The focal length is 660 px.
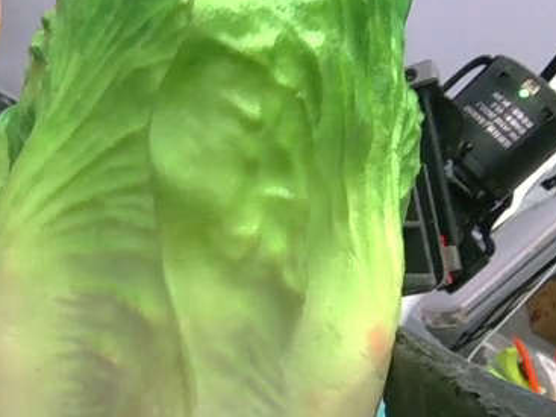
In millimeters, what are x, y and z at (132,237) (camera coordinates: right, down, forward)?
(-24, 5, 105)

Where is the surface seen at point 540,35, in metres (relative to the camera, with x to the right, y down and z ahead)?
(0.282, -0.187, 0.772)

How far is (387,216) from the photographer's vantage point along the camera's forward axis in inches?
5.06

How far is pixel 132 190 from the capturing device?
0.345ft

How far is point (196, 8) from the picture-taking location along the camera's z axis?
0.347 feet

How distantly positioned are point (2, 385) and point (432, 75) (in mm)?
224

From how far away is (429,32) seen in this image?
779 mm

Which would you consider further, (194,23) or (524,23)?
(524,23)

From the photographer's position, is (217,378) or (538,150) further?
(538,150)

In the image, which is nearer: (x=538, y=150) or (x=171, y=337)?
(x=171, y=337)

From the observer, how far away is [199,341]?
105 millimetres

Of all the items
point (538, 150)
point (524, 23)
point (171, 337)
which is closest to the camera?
point (171, 337)

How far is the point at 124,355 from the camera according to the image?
0.344 ft

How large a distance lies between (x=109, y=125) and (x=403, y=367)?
0.072 metres

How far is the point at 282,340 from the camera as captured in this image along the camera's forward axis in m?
0.112

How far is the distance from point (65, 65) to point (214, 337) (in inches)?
2.14

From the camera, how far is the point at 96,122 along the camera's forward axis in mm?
108

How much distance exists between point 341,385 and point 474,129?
24.9 cm

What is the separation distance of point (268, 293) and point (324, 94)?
1.40 inches

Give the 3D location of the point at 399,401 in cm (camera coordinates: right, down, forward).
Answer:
(2.4, 3.9, 13.3)

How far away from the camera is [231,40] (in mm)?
107

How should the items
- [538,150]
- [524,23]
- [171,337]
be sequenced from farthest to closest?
[524,23]
[538,150]
[171,337]
